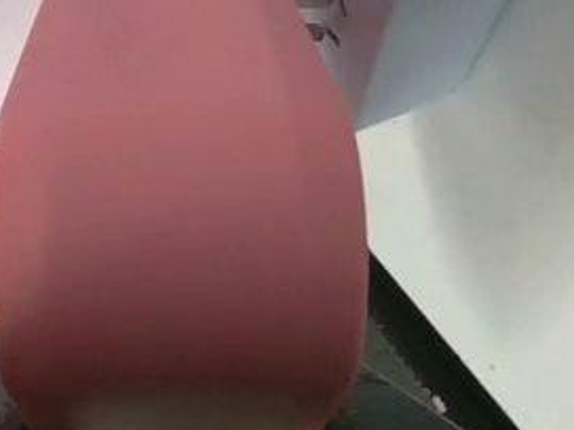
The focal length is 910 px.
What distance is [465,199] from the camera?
22.1 centimetres

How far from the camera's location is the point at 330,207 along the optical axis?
8.3 cm

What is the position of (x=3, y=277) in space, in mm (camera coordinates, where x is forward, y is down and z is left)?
(79, 6, 25)

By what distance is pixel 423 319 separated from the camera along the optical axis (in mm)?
292

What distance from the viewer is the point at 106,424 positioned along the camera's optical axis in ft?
0.294

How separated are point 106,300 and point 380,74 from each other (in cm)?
10.5

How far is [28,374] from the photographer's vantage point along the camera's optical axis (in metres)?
0.082

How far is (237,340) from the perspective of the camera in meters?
0.083

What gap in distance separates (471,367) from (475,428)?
0.024 m

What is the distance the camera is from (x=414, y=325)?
11.76 inches

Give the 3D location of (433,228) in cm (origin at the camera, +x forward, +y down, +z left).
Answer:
(24.8, 0.4, -3.8)

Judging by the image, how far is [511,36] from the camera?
6.85 inches

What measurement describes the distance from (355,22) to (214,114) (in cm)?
9.3

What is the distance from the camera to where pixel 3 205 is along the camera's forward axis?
0.079 meters

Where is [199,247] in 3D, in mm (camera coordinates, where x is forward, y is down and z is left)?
(80, 3, 8)

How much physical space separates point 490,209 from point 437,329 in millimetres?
77
